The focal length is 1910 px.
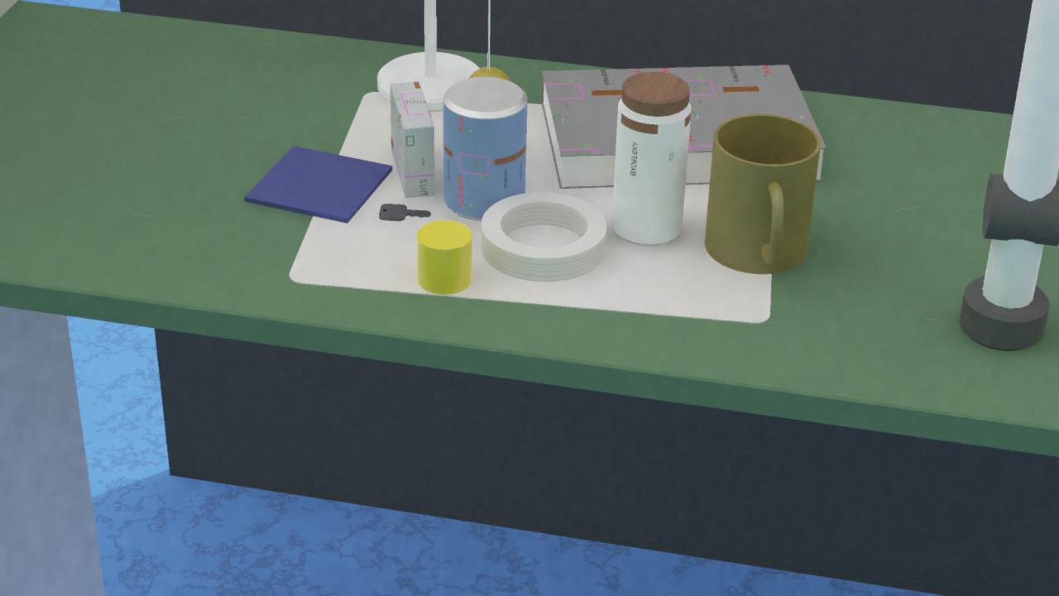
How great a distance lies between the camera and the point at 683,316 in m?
1.59

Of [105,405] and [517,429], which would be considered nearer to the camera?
[517,429]

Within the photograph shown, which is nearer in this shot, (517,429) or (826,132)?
(826,132)

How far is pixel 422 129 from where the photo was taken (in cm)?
170.4

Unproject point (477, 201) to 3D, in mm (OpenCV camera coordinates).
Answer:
(-46, -85, 1695)

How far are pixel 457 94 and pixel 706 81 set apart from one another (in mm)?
306

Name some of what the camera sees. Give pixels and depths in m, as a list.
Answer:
- cylinder [444,257]: 1.590 m

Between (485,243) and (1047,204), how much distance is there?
469 mm

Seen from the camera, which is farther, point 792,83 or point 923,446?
point 923,446

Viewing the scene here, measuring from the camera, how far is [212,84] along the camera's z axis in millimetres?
1917

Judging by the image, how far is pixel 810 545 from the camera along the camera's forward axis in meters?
2.64

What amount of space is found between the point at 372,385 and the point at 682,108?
1.13m

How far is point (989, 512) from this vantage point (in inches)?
100.38

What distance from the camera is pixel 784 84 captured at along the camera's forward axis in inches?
73.45

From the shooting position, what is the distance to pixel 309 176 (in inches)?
69.24

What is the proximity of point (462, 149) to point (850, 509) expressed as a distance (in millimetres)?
1127

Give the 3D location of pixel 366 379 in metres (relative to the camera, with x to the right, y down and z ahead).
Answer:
(-0.226, 0.113, 2.646)

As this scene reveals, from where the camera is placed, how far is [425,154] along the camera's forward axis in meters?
1.72
